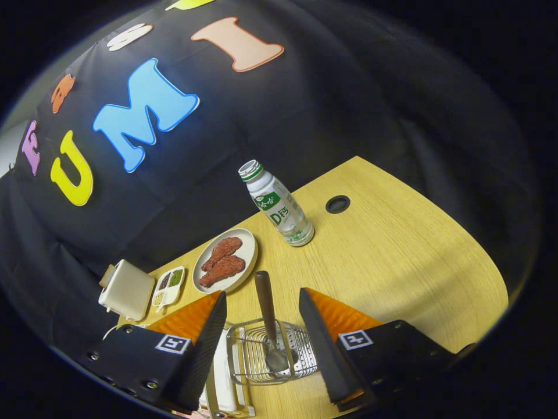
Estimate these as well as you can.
Question: how far away is the spoon near [269, 326] from the small divided tray near [168, 288]
Roughly is fine. Don't use digits.
Answer: forty-eight centimetres

Question: From the spot at pixel [368, 222], how far is the cream box-like appliance near [125, 290]? Roughly is fine. Don't use digits.
Answer: seventy-one centimetres

Question: Which one is more distant from the lens: the spoon near [269, 326] or the table near [397, 262]?
Answer: the table

Question: Is the spot at pixel [368, 222] nearer to the camera than the cream box-like appliance near [125, 290], or the other way round?
Answer: the spot at pixel [368, 222]

Question: Work out which of the capped bottle near [278, 205] and the small divided tray near [168, 288] is closer to the camera.
Answer: the capped bottle

Question: Could you estimate how far the spot at pixel [386, 113] is from the camera? Roughly is fine. Don't use digits.
Answer: forty-eight centimetres

Question: Give me the depth of the spot at pixel [314, 329]. Roughly is fine. Don't use digits.
Answer: nine centimetres

Question: In this picture, how far from the camera is the spot at pixel [138, 146]? Roughly is fine. Don't use digits.
Answer: forty-five centimetres

